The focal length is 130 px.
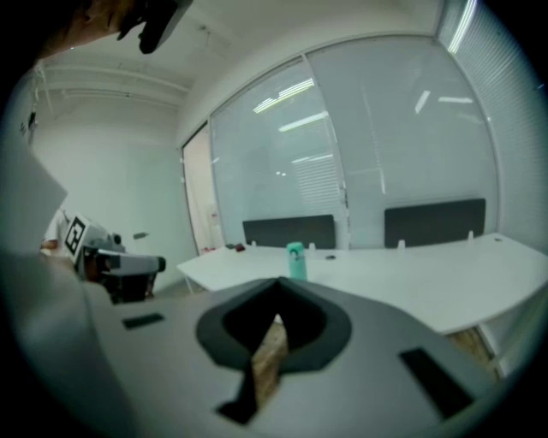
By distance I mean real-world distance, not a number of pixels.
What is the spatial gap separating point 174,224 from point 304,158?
6.844 ft

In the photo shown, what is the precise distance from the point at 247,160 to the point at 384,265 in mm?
1252

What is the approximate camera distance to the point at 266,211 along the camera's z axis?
107.5 centimetres

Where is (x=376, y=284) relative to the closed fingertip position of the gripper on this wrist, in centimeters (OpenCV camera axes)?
(41.0, 22.7, 30.0)

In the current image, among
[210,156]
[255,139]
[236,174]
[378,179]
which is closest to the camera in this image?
[378,179]

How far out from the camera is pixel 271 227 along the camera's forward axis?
1025 mm

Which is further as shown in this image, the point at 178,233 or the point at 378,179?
the point at 178,233

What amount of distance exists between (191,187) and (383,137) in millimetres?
2477

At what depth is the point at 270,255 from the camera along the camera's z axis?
92.1 centimetres

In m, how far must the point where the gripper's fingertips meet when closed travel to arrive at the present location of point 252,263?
0.786

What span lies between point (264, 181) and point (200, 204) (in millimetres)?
1476

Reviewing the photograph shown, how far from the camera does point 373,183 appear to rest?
0.648 m

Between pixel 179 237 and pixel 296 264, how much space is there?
2118 millimetres

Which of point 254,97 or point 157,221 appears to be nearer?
point 254,97

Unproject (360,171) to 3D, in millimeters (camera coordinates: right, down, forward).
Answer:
(509, -266, 675)

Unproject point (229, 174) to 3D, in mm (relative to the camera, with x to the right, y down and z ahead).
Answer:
(-476, -423, 1237)

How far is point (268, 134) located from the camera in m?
0.950

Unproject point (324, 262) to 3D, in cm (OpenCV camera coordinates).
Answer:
(27.4, 27.1, 69.4)

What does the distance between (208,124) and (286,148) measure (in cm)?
118.7

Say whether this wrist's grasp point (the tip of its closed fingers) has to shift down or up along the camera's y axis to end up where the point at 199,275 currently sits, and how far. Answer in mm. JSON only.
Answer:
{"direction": "down", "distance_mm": 339}

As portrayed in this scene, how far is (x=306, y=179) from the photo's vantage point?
85.9 cm

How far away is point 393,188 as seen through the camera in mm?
592

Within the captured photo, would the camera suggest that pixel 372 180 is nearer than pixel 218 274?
Yes

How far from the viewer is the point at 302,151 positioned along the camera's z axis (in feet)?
2.754

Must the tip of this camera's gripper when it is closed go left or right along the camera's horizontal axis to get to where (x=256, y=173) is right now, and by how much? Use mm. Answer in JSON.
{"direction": "left", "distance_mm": 166}

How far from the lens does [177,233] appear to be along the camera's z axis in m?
1.754

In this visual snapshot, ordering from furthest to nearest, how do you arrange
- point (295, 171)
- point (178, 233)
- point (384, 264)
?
1. point (178, 233)
2. point (295, 171)
3. point (384, 264)
